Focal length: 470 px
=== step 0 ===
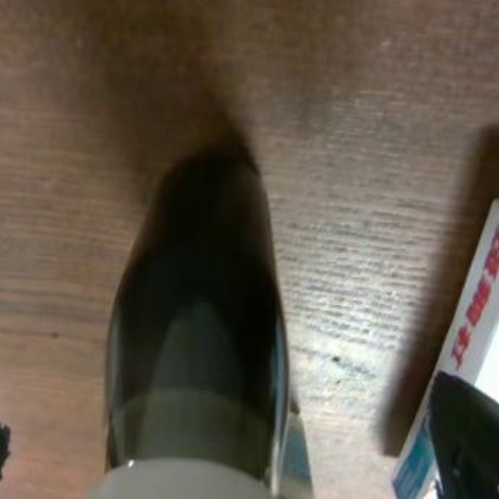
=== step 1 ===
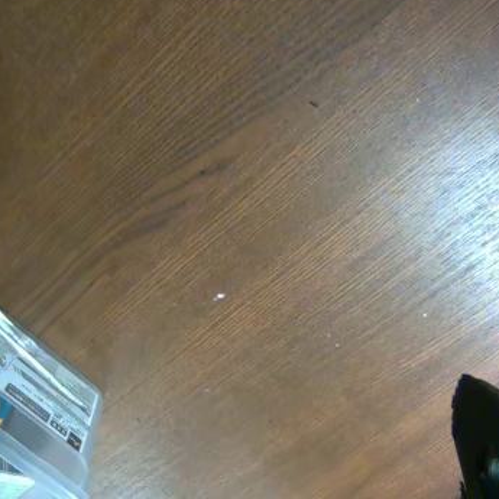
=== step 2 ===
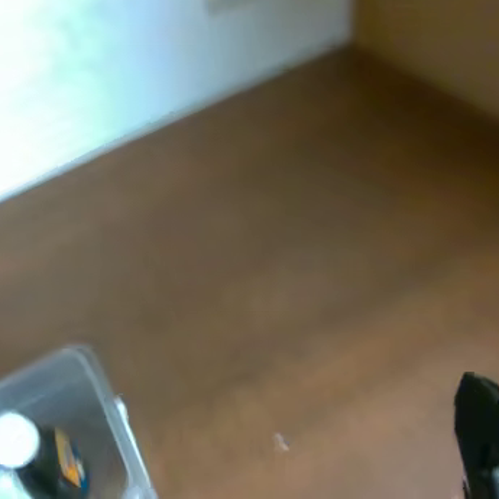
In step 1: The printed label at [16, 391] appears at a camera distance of 264mm.
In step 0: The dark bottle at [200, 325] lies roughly 24mm from the fingertips.
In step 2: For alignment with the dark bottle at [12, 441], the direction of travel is left.
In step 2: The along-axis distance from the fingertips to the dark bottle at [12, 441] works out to 149mm.
